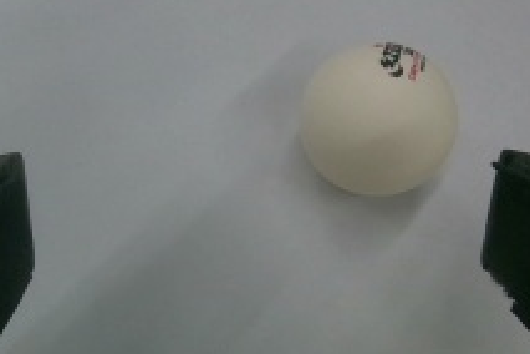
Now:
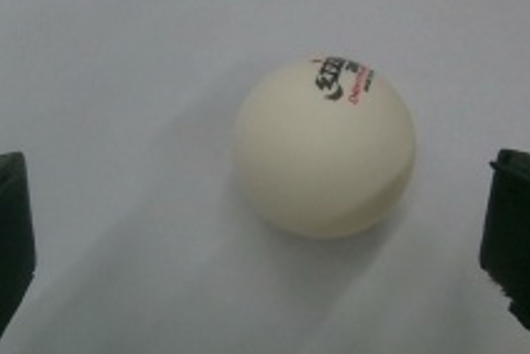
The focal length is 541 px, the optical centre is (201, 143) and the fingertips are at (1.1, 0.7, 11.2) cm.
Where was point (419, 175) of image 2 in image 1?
[455, 150]
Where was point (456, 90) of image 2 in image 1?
[484, 81]
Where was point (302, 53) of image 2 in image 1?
[358, 40]
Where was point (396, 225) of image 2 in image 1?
[432, 194]
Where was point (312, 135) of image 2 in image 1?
[377, 107]
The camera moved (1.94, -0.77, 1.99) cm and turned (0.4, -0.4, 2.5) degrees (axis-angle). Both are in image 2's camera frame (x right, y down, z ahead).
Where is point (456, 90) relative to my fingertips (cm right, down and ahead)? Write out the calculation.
Same point in image 1: (484, 81)
Lens distortion: small
Corrected for the turn = (484, 81) rotated by (-0.4, 0.4, -2.5) degrees = (486, 72)
Shift in x = 486 - 456 = 30 px
Pixels from centre = 486 - 201 = 285 px
Depth = (focal length * move right - pixels from centre * move ahead) / shift = (541 * 1.94 - 285 * 1.99) / 30 = (1049.54 - 567.15) / 30 = 482.39 / 30 = 16.1 cm
Right of the camera = (x - centre x) * depth / focal length = (456 - 201) * 16.1 / 541 = 7.6 cm
Down from the camera = (y - centre y) * depth / focal length = (90 - 143) * 16.1 / 541 = -1.6 cm
From the fingertips = (right, down, depth) - fingertips = (7.6, -1.6, 16.1) - (1.1, 0.7, 11.2) = (6.5, -2.3, 4.9) cm
Is that point where the fingertips would close? no
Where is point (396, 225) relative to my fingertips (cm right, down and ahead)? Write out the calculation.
Same point in image 1: (432, 194)
Lens distortion: small
Corrected for the turn = (432, 194) rotated by (-0.4, 0.4, -2.5) degrees = (439, 188)
Shift in x = 439 - 396 = 43 px
Pixels from centre = 439 - 201 = 238 px
Depth = (focal length * move right - pixels from centre * move ahead) / shift = (541 * 1.94 - 238 * 1.99) / 43 = (1049.54 - 473.62) / 43 = 575.92 / 43 = 13.4 cm
Right of the camera = (x - centre x) * depth / focal length = (396 - 201) * 13.4 / 541 = 4.8 cm
Down from the camera = (y - centre y) * depth / focal length = (225 - 143) * 13.4 / 541 = 2.0 cm
From the fingertips = (right, down, depth) - fingertips = (4.8, 2.0, 13.4) - (1.1, 0.7, 11.2) = (3.7, 1.3, 2.2) cm
Is that point where the fingertips would close? no
